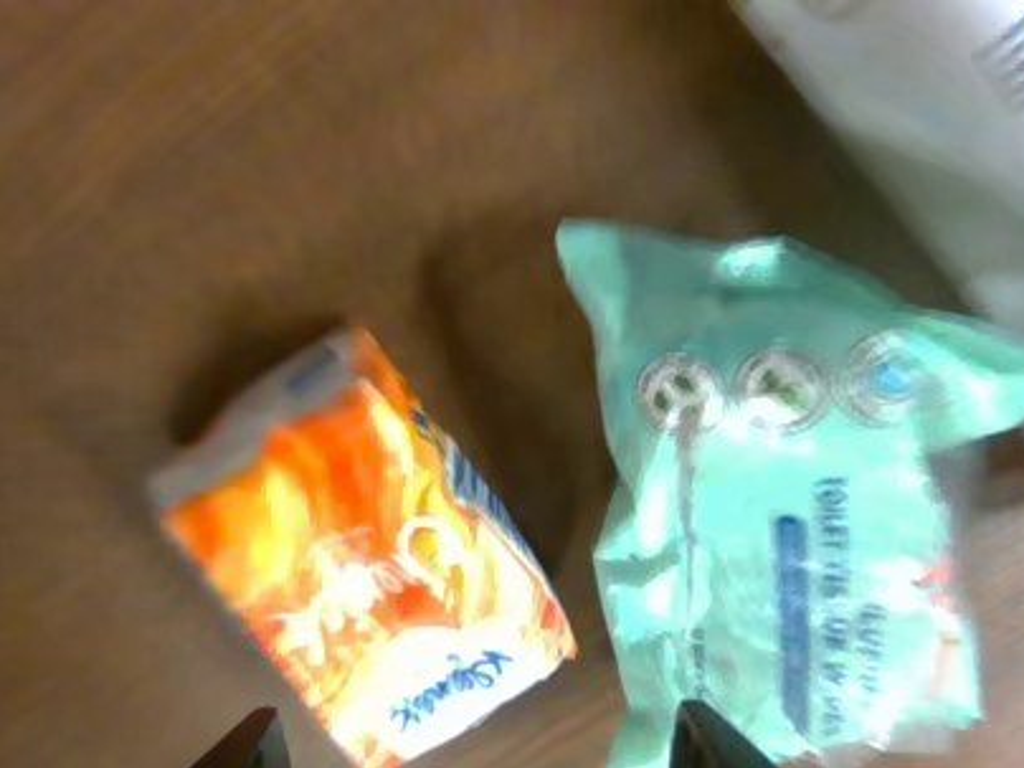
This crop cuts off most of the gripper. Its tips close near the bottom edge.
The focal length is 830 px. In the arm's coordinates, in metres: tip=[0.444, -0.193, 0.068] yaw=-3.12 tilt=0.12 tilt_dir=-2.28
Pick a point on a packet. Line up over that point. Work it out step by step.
Packet: at (335, 518)
Where the gripper would land: (452, 540)
Error right in the image ~ -0.021 m
Error up in the image ~ 0.005 m
Image right, in the arm's axes = (cos(yaw), sin(yaw)) = (cos(-3.12), sin(-3.12)) = (-1.000, -0.022)
Image up, in the arm's axes = (-sin(yaw), cos(yaw)) = (0.022, -1.000)
Move = error right * image right + error up * image up = -0.021 * (-1.000, -0.022) + 0.005 * (0.022, -1.000) = (0.021, -0.005) m
New position = tip + move = (0.444, -0.193) + (0.021, -0.005) = (0.465, -0.198) m
Distance to move = sqrt(0.021**2 + (-0.005)**2) = 0.022 m
Already lined up (within 0.02 m)? 0.022 >= 0.02, so no
